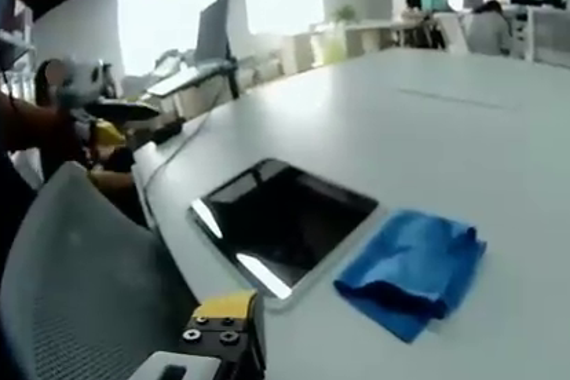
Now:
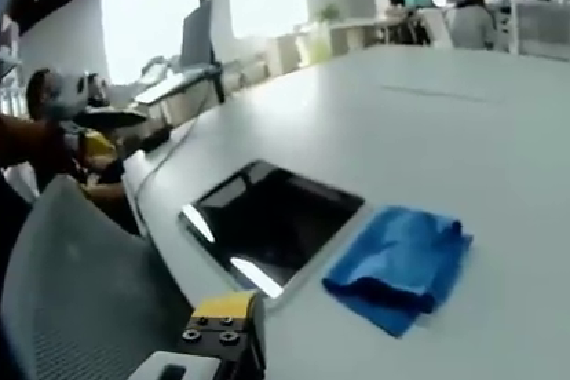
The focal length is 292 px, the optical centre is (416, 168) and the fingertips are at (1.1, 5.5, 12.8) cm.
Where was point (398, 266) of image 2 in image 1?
[412, 271]
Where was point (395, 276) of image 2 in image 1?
[409, 281]
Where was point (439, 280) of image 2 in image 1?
[453, 286]
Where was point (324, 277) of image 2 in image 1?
[335, 279]
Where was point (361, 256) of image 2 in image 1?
[374, 259]
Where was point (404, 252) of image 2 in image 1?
[418, 257]
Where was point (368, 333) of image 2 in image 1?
[378, 338]
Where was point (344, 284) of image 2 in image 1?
[356, 286]
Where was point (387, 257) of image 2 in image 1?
[401, 261]
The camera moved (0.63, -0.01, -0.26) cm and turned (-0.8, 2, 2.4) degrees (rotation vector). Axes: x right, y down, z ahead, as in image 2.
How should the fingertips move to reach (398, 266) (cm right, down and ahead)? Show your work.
Match in image 1: (412, 271)
Lens distortion: small
Corrected for the turn = (412, 271) rotated by (0.8, -2, -2.4) degrees = (406, 267)
Disparity in x = 406 − 398 = 8 px, too small to triangulate
Depth by eye ≈ 21.4 cm
Right of the camera ≈ -1.3 cm
Down from the camera ≈ 7.5 cm
From the fingertips = (right, down, depth) − fingertips = (-1.3, 7.5, 21.4) − (1.1, 5.5, 12.8) = (-2.4, 2.0, 8.6) cm
Is that point where the fingertips would close? no
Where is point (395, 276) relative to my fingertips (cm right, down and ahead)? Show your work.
Match in image 1: (409, 281)
Lens distortion: small
Corrected for the turn = (409, 281) rotated by (0.8, -2, -2.4) degrees = (403, 277)
Disparity in x = 403 − 395 = 8 px, too small to triangulate
Depth by eye ≈ 20.4 cm
Right of the camera ≈ -1.5 cm
Down from the camera ≈ 7.9 cm
From the fingertips = (right, down, depth) − fingertips = (-1.5, 7.9, 20.4) − (1.1, 5.5, 12.8) = (-2.6, 2.4, 7.6) cm
Is that point where the fingertips would close? no
